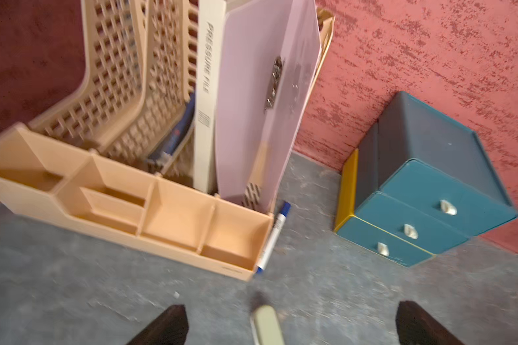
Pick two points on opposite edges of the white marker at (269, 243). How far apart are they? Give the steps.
Real size ≈ 14.1 cm
Endpoints: (258, 273), (286, 202)
Apparent size = sqrt((286 - 258)^2 + (273 - 202)^2) = 76 px
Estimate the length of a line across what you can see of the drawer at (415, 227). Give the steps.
Real size ≈ 18.4 cm
Endpoints: (364, 202), (454, 246)
Apparent size = sqrt((454 - 364)^2 + (246 - 202)^2) = 100 px
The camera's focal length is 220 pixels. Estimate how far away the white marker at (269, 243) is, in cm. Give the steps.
Distance = focal length * real size / apparent size = 220 * 14.1 / 76 = 40.8 cm
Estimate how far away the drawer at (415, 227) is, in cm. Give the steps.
Distance = focal length * real size / apparent size = 220 * 18.4 / 100 = 40.5 cm
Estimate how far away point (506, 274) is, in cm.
60.5
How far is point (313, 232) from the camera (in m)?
0.45
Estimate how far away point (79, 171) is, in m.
0.26
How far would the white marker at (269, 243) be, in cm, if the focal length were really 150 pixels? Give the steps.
Distance = focal length * real size / apparent size = 150 * 14.1 / 76 = 27.8 cm
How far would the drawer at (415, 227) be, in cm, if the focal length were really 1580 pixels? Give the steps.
Distance = focal length * real size / apparent size = 1580 * 18.4 / 100 = 290.7 cm
